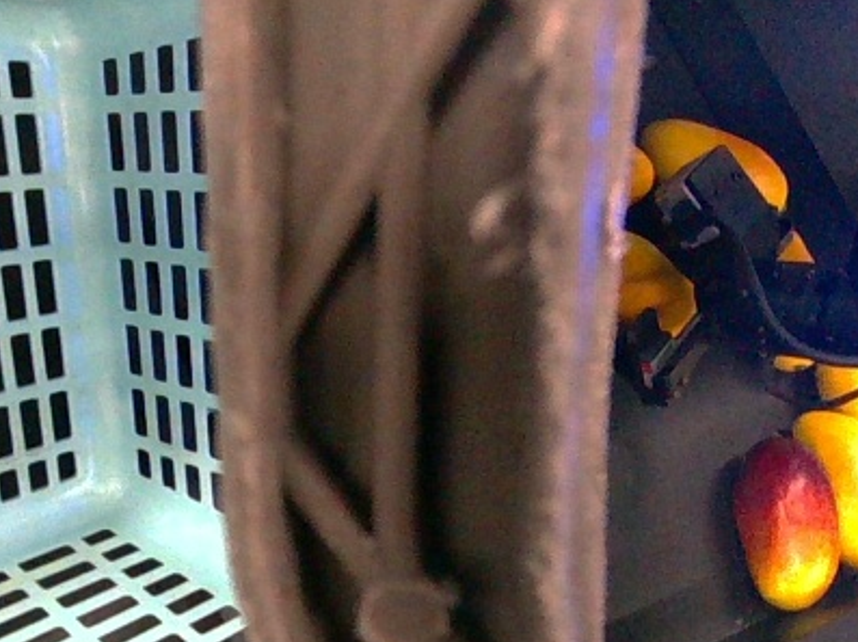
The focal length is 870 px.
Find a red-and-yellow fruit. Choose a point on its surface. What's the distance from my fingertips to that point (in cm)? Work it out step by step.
Where the fingertips would meet: pixel (388, 593), depth ≈ 10.2 cm
Red-and-yellow fruit: pixel (783, 519), depth ≈ 58.1 cm
Ahead = object depth - fingertip depth = 58.1 - 10.2 = 47.9 cm
Right of the fingertips ≈ 31.7 cm
Down from the fingertips ≈ 3.8 cm
Distance = √(ahead² + right² + down²) = √(47.9² + 31.7² + 3.8²) = 57.6 cm
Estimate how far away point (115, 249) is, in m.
0.321
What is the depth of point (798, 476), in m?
0.585
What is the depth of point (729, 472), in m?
0.624
